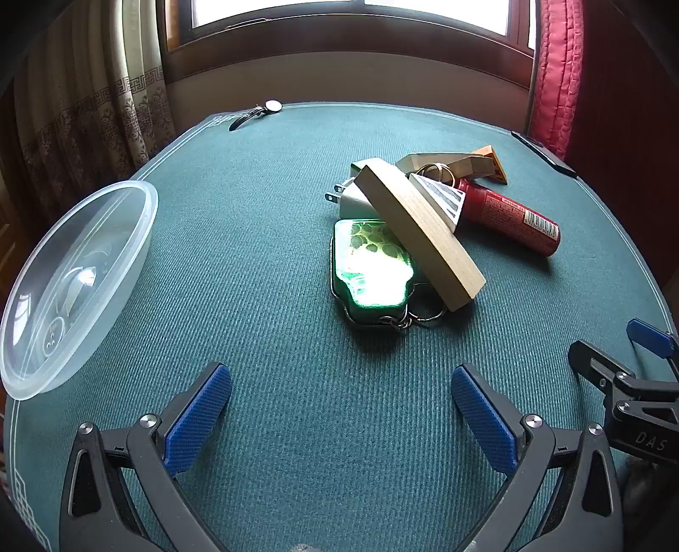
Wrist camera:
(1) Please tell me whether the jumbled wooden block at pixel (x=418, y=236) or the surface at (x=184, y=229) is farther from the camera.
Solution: surface at (x=184, y=229)
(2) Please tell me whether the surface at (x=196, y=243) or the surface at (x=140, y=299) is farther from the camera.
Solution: surface at (x=196, y=243)
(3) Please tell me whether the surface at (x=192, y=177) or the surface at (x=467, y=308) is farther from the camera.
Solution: surface at (x=192, y=177)
